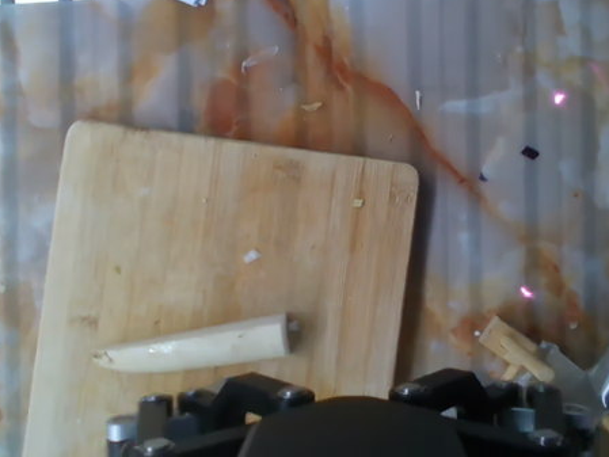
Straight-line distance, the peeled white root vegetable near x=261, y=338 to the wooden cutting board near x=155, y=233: 4.0 in.
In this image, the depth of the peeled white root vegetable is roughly 15.0 in.
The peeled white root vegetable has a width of 0.9 in.
